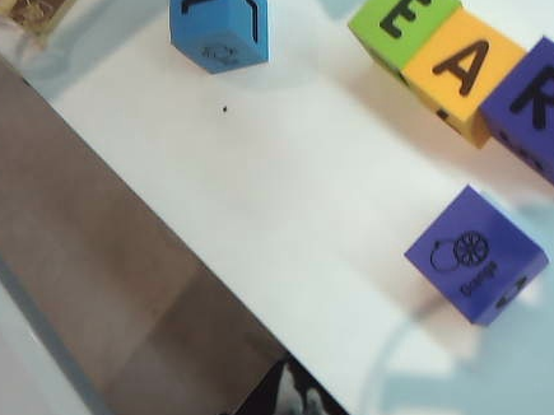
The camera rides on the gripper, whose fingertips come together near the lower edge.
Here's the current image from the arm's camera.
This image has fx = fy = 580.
How much reach is still needed along the approach axis to get level with the blue block at 217,8? (in inches) Just the number.
Answer:
13.7
Should the hand be moved left or right to match up with the blue block at 217,8?
Answer:
left
